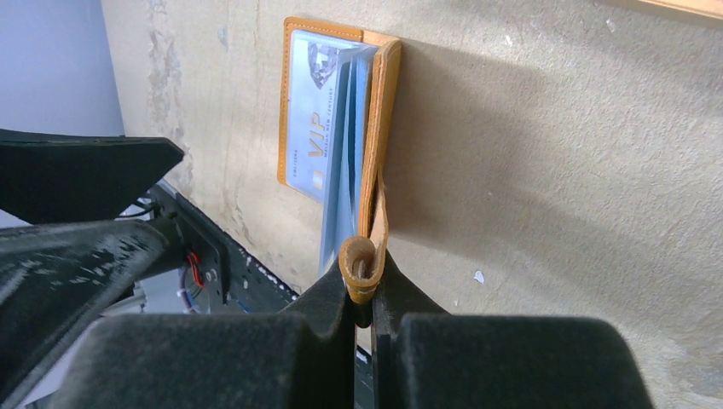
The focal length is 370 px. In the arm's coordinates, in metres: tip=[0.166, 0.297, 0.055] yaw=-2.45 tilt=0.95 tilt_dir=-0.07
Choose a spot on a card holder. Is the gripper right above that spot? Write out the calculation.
Card holder: at (390, 60)
Going straight down, the gripper lands at: (433, 222)
Gap right in the picture ≈ -0.015 m
Gap up in the picture ≈ 0.074 m
Picture right, in the arm's axes = (cos(yaw), sin(yaw)) = (cos(-2.45), sin(-2.45)) = (-0.770, -0.638)
Picture up, in the arm's axes = (-sin(yaw), cos(yaw)) = (0.638, -0.770)
Move = gap right × picture right + gap up × picture up = -0.015 × (-0.770, -0.638) + 0.074 × (0.638, -0.770) = (0.059, -0.047) m
Target = tip + move = (0.166, 0.297) + (0.059, -0.047) = (0.225, 0.250) m
Distance to move = √(0.059² + (-0.047)²) = 0.075 m
Lined up (within 0.02 m)? 0.075 ≥ 0.02, so no
